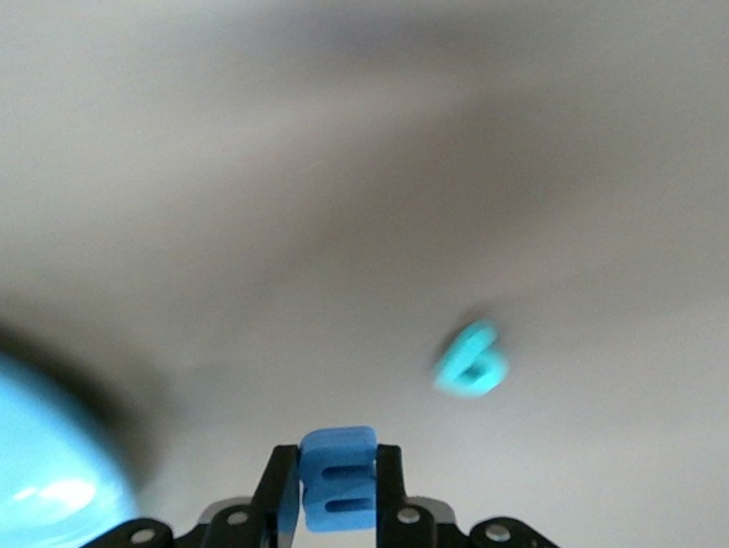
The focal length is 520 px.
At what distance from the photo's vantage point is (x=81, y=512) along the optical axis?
271 millimetres

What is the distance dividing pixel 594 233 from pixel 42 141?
7.96 inches

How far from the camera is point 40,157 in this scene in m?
0.184

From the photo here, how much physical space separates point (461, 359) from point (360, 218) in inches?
2.93

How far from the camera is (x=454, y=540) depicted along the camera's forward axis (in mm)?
114

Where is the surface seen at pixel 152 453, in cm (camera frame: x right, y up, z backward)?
(-10.7, -9.1, -26.1)

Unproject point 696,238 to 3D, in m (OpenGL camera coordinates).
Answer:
(0.127, 0.014, -0.197)

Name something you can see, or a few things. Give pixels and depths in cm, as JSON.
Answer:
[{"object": "blurred teal letter", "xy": [471, 361], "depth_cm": 22.0}]

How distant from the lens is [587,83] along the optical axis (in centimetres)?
16.9

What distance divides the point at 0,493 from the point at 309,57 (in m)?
0.275

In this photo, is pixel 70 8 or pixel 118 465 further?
pixel 118 465

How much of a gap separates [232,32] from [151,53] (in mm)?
28

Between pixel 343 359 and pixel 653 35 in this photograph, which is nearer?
pixel 653 35

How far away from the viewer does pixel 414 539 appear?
4.24 inches

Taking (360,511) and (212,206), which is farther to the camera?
(212,206)

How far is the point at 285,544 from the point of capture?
137 mm

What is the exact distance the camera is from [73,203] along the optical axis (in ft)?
0.631

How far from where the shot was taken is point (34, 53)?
0.166 metres
